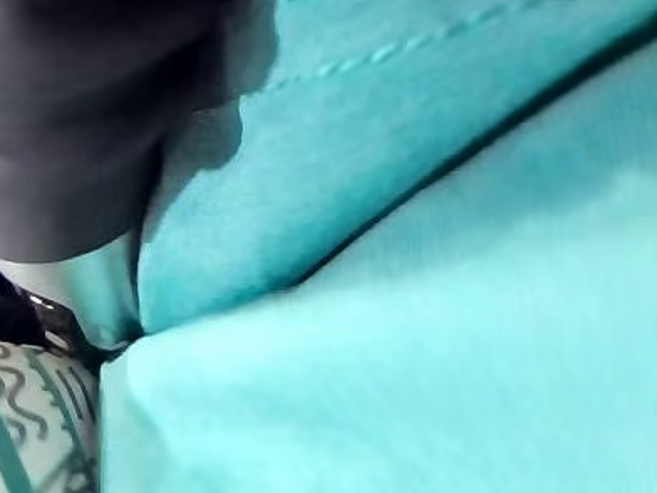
What's the length of the vector from the point at (263,230) to the teal cloth located at (517,341) (millimetres)? Roughly is fine. Just the number.
34
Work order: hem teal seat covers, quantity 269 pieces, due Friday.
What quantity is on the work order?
The work order lists 269 pieces.
From where this photo was taken, how far away is the point at (550,415) (millimetres)? Roughly is fine. Just the number.
66
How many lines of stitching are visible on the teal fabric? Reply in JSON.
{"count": 1}
100 mm: is the point at (109,134) farther than that from the camera? Yes or no?
no
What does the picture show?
A close-up of teal fabric-like surfaces with a dark grey object at the upper left and a patterned surface at the lower left.
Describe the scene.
This is a close-up of teal, fabric-like surfaces, with a dark gap running diagonally between them and a line of stitching near the top. A blurry dark grey object fills the upper left corner. At the lower left is a pale patterned surface with grey squiggles and teal bands.
How far does the camera sit from the teal cloth located at (517,341) (millimetres)? Roughly is fine. Just the number.
65
